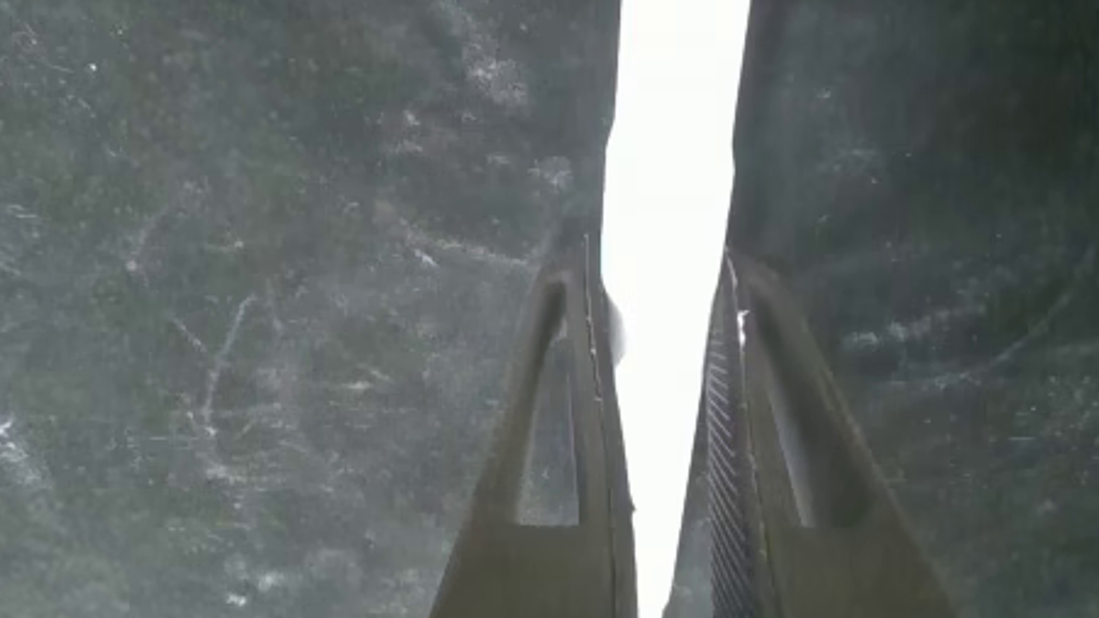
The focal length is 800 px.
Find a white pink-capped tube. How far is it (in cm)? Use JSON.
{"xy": [677, 181], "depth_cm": 10.3}
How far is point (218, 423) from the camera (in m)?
0.134
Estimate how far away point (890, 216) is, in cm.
11.1
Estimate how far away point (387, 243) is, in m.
0.113
